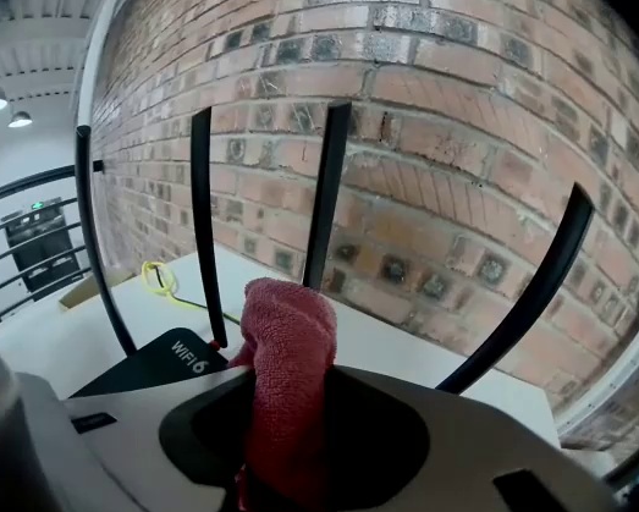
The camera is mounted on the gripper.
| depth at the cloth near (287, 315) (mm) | 90 |
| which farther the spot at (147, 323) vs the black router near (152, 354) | spot at (147, 323) |
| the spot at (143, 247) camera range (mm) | 663 |
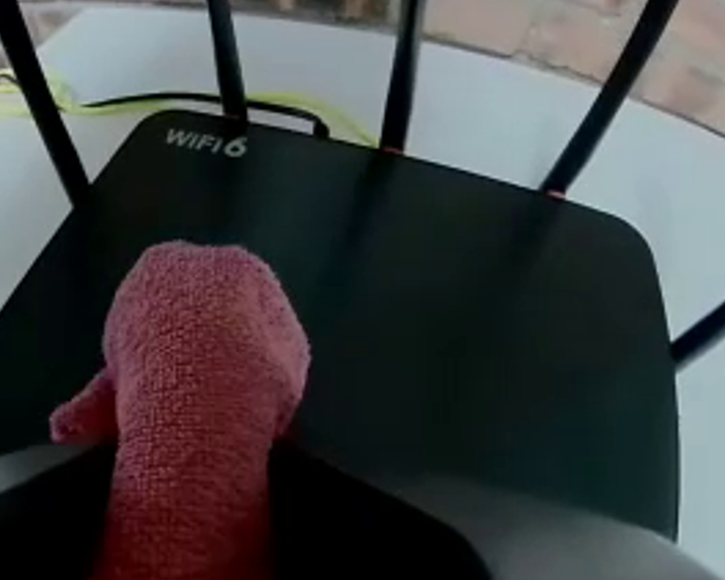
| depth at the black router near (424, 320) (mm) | 153 |
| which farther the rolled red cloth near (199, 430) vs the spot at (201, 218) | spot at (201, 218) |
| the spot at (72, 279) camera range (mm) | 128 |
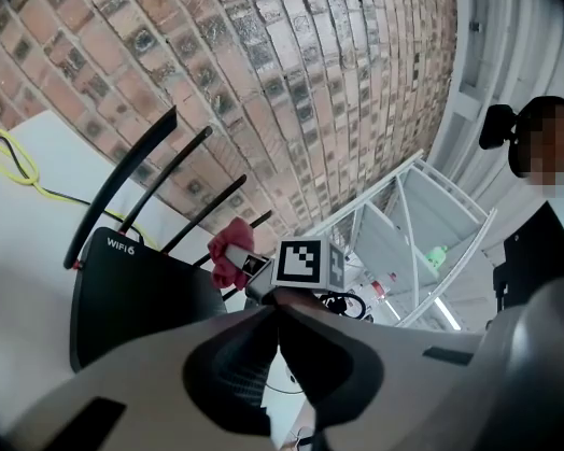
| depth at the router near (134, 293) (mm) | 144 |
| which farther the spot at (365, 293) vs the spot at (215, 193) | spot at (365, 293) |
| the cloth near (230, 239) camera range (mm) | 290 |
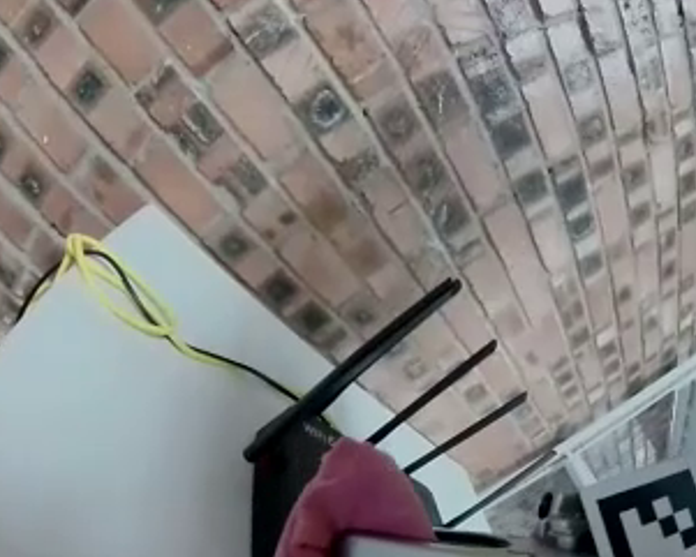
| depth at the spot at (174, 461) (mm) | 234 |
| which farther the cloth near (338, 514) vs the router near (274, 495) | router |
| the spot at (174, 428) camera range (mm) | 257 |
